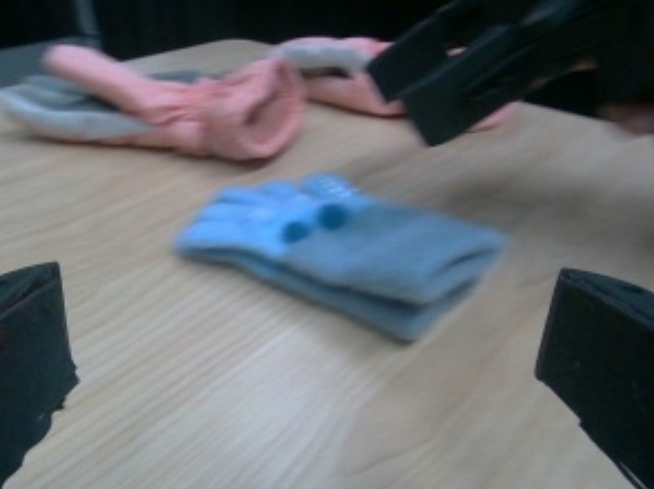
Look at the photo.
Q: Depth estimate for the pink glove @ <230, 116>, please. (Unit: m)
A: 0.282 metres.
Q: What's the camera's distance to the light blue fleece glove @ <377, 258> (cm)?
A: 19.4 centimetres.
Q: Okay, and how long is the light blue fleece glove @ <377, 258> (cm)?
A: 12.8 centimetres.
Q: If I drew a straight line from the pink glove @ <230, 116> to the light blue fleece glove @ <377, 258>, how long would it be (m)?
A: 0.138 metres.
